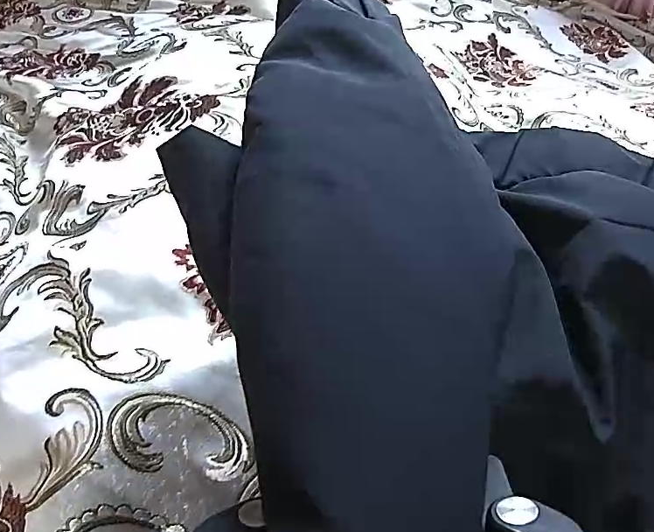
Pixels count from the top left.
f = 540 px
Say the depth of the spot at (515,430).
134 mm
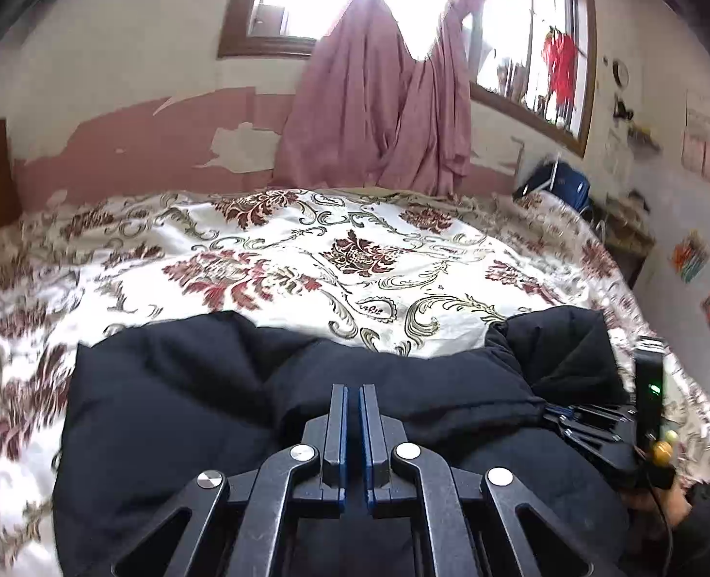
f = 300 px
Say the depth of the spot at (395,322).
388 mm
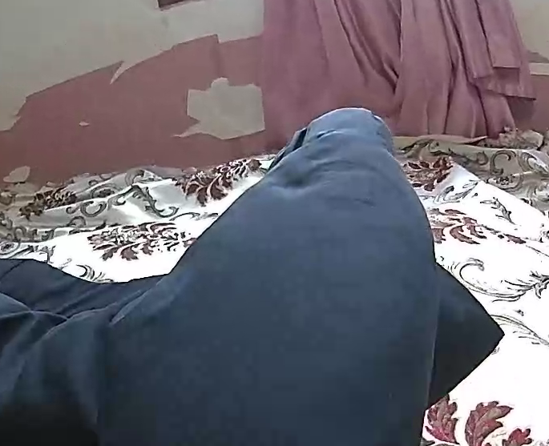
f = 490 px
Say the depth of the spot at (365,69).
1161 mm
